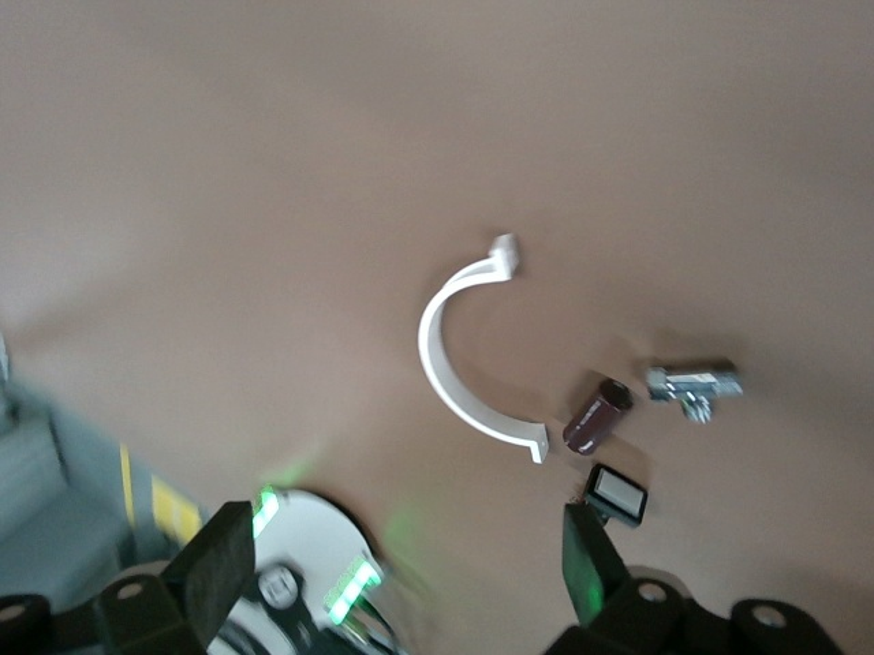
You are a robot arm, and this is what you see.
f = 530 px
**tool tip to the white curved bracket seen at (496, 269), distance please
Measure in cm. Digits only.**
24.7

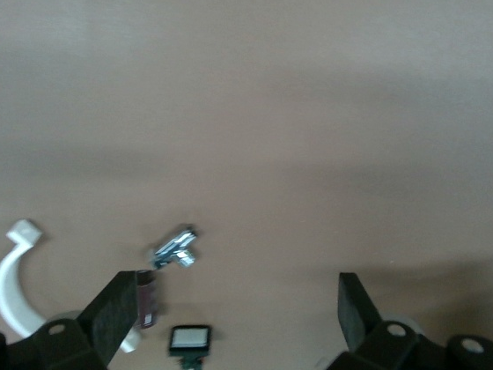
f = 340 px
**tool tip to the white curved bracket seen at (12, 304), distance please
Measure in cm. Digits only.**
37.3

